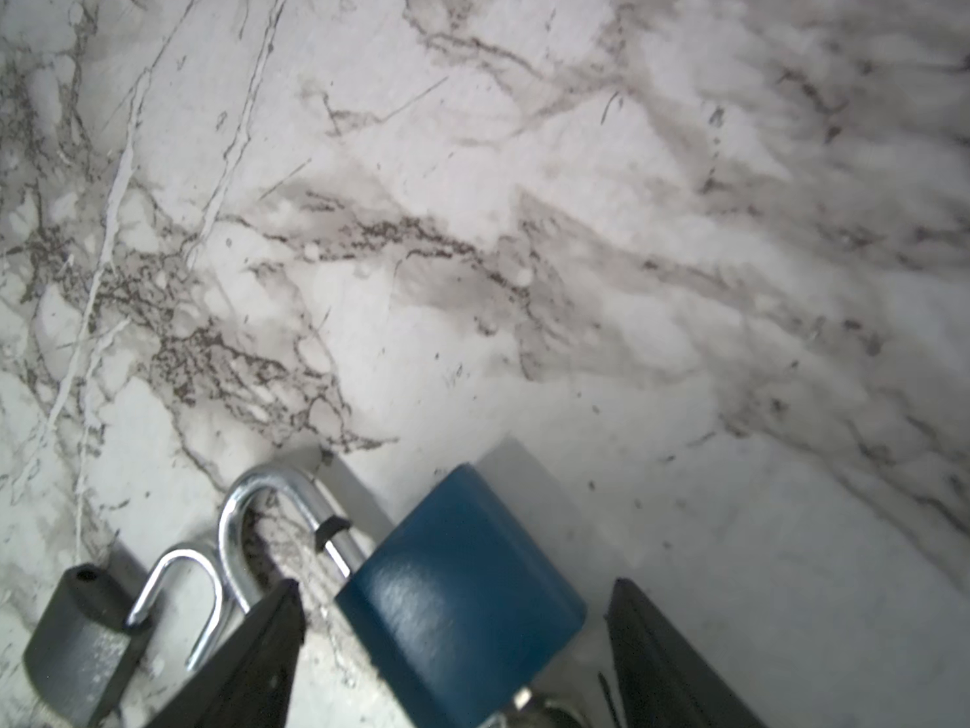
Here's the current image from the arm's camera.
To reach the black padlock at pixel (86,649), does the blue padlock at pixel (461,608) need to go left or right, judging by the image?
left

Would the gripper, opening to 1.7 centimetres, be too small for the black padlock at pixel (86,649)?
yep

